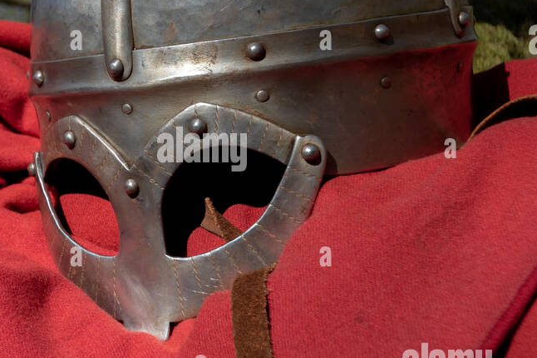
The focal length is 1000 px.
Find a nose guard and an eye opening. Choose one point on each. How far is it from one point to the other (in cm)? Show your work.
Nose guard: pixel (141, 225), depth ≈ 50.5 cm
Eye opening: pixel (223, 196), depth ≈ 54.7 cm
Offset across the image ≈ 4.4 cm
Depth offset = 54.7 - 50.5 = 4.2 cm
Total distance = √(offset across the image² + depth offset²) = √(4.4² + 4.2²) = 6.1 cm
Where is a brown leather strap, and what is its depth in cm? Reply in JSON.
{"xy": [249, 336], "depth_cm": 43.8}
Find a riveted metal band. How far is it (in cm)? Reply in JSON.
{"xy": [241, 48], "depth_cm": 48.0}
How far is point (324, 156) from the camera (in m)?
0.490
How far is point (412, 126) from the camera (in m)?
0.509
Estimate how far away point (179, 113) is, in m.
0.489
